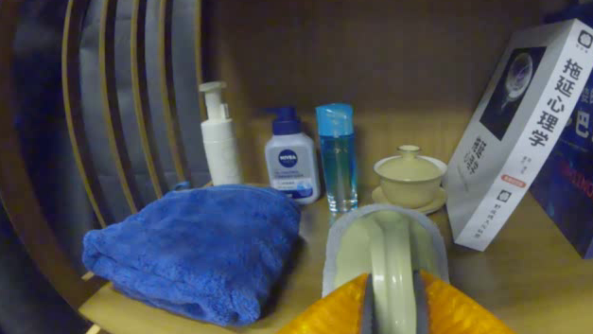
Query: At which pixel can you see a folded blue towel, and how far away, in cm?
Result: (199, 250), 22 cm
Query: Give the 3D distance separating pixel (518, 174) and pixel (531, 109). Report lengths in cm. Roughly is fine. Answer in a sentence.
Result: My estimate is 6 cm.
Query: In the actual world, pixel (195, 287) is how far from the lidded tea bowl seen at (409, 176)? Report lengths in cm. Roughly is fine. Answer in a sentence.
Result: It's about 23 cm.
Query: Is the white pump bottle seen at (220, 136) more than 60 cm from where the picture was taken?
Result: no
